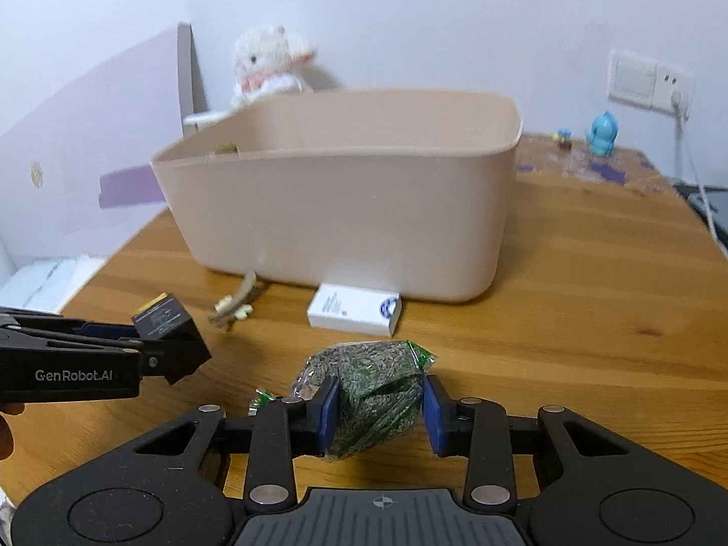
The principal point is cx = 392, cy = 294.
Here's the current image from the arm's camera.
pos of the small blue figurine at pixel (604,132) relative to cam, x right, y down, z forward, in cm Answer: 34.7, -26.1, 47.7
